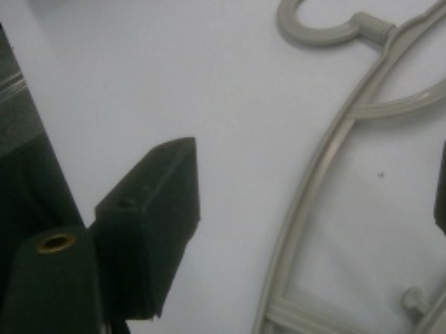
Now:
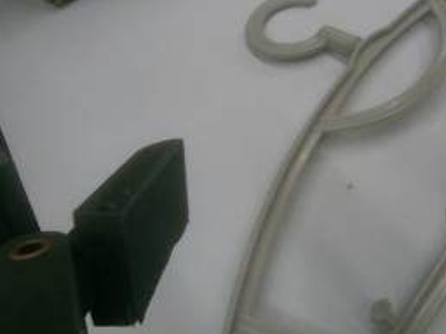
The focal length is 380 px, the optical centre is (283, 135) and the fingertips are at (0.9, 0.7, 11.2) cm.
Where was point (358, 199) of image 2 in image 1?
[389, 188]
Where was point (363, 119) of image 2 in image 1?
[395, 108]
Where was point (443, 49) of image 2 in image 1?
out of view
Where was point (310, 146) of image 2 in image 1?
[342, 134]
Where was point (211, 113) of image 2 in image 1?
[242, 99]
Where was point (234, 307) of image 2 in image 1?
[268, 288]
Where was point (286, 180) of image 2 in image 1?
[319, 167]
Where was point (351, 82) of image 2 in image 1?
[384, 70]
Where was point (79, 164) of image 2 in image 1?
[112, 147]
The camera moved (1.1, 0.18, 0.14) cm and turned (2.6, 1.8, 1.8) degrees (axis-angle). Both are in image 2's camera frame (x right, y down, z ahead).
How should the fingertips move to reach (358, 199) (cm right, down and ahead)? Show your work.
Same point in image 1: (389, 188)
Lens distortion: small
Without the rotation = (389, 188) rotated by (-2.6, -1.8, -1.8) degrees = (379, 202)
Parallax in x = 379 - 358 = 21 px
Pixels from centre = 379 - 283 = 96 px
Depth = (focal length * move right - pixels from centre * move ahead) / parallax = (380 * 1.1 - 96 * 0.14) / 21 = (418 - 13.44) / 21 = 404.56 / 21 = 19.3 cm
Right of the camera = (x - centre x) * depth / focal length = (358 - 283) * 19.3 / 380 = 3.8 cm
Down from the camera = (y - centre y) * depth / focal length = (199 - 135) * 19.3 / 380 = 3.3 cm
Offset = (right, down, depth) - fingertips = (3.8, 3.3, 19.3) - (0.9, 0.7, 11.2) = (2.9, 2.6, 8.1) cm
Between the fingers? no
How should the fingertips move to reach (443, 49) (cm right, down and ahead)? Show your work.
Same point in image 1: out of view, so can't triangulate
Depth by eye: about 21.4 cm
Right of the camera = (x - centre x) * depth / focal length = (443 - 283) * 21.4 / 380 = 9.0 cm
Down from the camera = (y - centre y) * depth / focal length = (49 - 135) * 21.4 / 380 = -4.8 cm
Offset = (right, down, depth) - fingertips = (9.0, -4.8, 21.4) - (0.9, 0.7, 11.2) = (8.1, -5.5, 10.2) cm
Between the fingers? no
